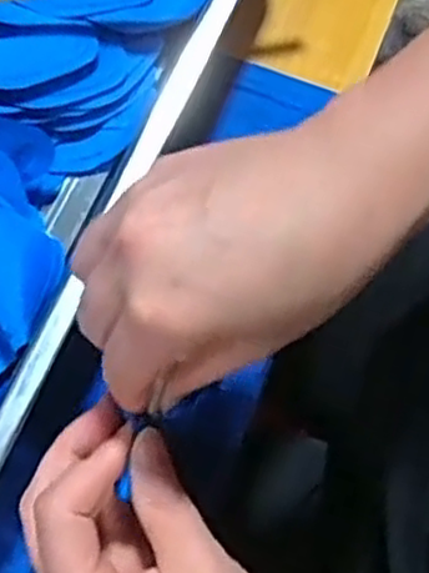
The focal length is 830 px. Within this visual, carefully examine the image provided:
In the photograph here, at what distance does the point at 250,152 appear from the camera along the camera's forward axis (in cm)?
26.9

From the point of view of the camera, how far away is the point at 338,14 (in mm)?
438

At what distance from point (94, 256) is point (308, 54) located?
200 mm

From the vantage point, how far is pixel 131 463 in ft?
0.98

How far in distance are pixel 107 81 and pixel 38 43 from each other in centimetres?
3.7

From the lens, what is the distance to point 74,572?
277 mm

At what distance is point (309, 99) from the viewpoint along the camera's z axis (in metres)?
0.41

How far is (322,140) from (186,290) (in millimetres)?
67

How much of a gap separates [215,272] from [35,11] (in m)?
0.20

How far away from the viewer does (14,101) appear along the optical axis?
36.9cm

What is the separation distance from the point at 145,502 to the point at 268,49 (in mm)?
239

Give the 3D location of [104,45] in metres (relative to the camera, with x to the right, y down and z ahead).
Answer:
(-0.053, -0.115, 0.388)

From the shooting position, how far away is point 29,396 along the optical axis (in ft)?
1.04

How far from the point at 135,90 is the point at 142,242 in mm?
163

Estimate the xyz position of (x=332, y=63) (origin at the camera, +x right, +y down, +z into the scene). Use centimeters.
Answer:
(6.1, -11.6, 42.3)

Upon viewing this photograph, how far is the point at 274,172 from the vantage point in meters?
0.26

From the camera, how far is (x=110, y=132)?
1.271ft

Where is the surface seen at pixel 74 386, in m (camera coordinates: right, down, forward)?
(-0.061, 0.042, 0.363)
